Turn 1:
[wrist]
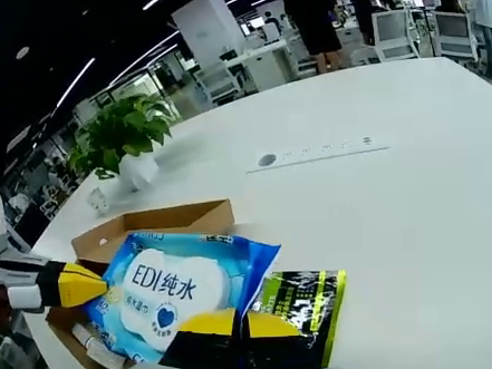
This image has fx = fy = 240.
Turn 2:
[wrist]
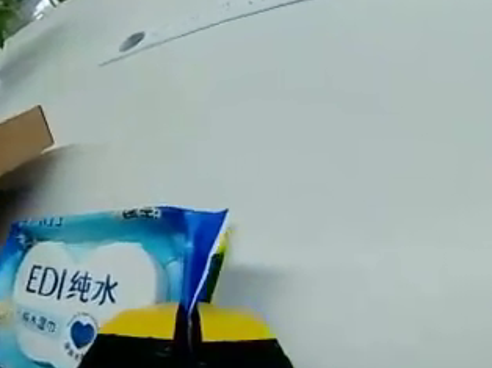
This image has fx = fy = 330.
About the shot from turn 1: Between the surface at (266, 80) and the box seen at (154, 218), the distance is two thousand nine hundred thirty-six millimetres.
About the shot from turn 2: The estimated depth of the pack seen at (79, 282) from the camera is one hundred forty-six millimetres.
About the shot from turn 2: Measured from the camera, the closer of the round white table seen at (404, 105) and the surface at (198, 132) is the round white table seen at (404, 105).
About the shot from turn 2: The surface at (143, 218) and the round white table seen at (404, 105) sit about one hundred sixty-four millimetres from each other.
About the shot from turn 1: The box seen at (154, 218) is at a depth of four hundred fifty millimetres.
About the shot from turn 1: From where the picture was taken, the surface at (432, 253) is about one hundred ninety-nine millimetres away.
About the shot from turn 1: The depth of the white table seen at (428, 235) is two hundred sixteen millimetres.
